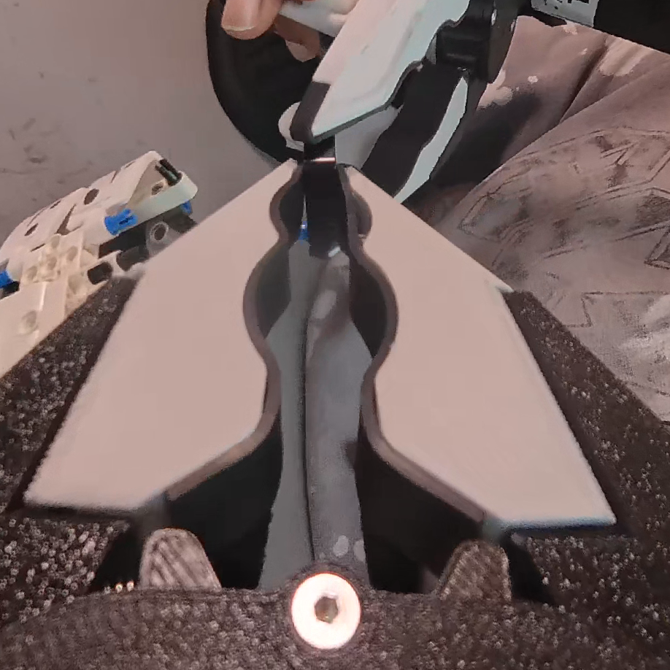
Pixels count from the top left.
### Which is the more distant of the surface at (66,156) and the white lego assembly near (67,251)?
The surface at (66,156).

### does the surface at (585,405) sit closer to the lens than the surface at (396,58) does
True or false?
True.

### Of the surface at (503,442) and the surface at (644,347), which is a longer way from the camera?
The surface at (644,347).

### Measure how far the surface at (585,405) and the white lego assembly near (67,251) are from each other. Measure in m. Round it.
0.15 meters.

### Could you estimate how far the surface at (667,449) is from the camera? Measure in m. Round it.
0.08 meters.

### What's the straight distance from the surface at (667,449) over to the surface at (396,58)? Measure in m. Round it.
0.11 meters.

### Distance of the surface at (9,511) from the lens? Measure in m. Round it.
0.07 meters.

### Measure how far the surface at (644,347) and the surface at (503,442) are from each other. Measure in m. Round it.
0.21 meters.

